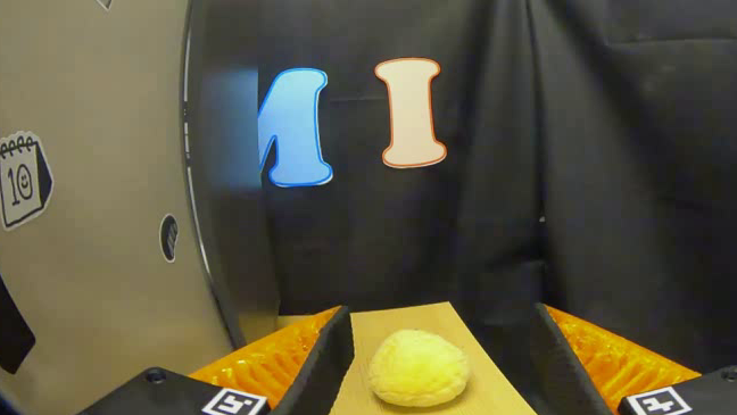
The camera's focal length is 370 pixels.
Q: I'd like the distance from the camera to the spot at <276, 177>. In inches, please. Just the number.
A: 30.9
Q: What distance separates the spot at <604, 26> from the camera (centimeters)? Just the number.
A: 58.4
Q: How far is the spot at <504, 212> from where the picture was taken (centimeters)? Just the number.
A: 86.1
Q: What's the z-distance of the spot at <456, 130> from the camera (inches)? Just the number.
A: 32.9
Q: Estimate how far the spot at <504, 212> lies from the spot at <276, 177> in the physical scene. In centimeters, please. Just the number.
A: 55.3
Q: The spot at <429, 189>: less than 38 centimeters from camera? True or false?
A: False
